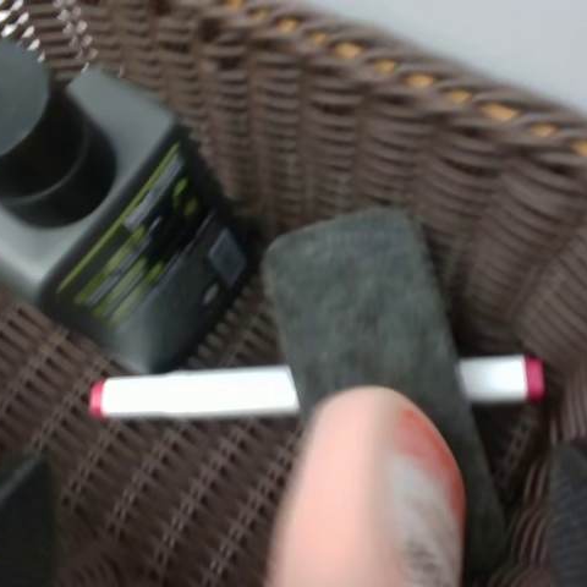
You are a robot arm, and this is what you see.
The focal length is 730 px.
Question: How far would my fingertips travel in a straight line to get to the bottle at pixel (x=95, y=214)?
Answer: Approx. 10.3 centimeters.

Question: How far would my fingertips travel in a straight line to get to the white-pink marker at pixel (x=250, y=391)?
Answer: Approx. 14.6 centimeters.

